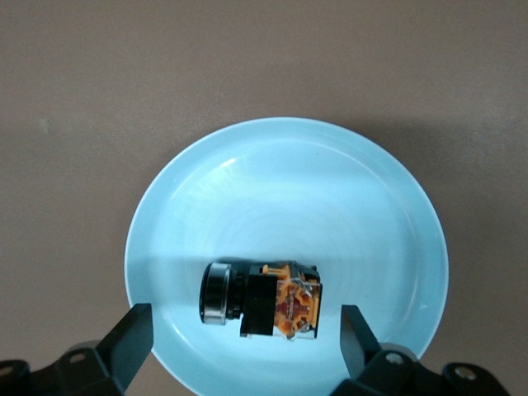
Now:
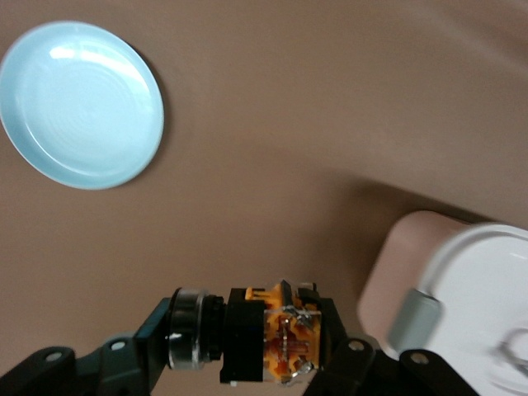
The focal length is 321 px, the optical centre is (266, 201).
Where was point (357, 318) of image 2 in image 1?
out of view
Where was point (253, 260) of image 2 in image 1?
out of view
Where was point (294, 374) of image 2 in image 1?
moved
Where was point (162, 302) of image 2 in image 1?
on the gripper
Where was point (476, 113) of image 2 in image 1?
out of view
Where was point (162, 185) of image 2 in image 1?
hidden
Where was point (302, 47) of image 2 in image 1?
out of view
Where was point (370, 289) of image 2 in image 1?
out of view
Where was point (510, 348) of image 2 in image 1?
out of view
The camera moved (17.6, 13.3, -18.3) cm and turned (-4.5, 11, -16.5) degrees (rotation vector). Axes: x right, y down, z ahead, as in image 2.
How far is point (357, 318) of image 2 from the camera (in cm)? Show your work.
Match in image 1: out of view, so can't triangulate
Estimated depth: about 48.4 cm
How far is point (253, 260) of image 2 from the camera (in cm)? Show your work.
Match in image 1: out of view, so can't triangulate
Estimated depth: about 44.9 cm
